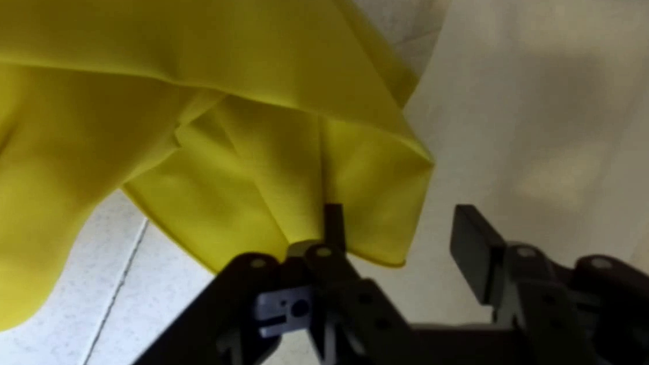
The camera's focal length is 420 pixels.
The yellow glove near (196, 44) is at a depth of 13 cm.
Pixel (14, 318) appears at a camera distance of 15 cm.
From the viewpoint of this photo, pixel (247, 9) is 13 cm away.
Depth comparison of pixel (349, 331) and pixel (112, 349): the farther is pixel (112, 349).
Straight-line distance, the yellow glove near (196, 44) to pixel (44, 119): 5 cm.
